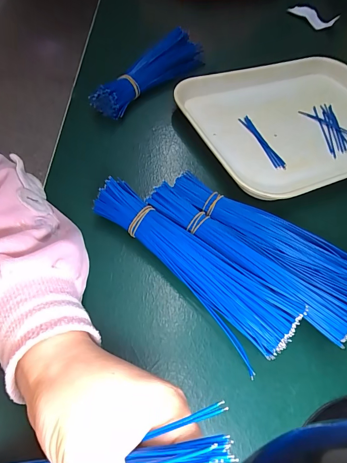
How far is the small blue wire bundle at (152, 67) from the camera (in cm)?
42.5
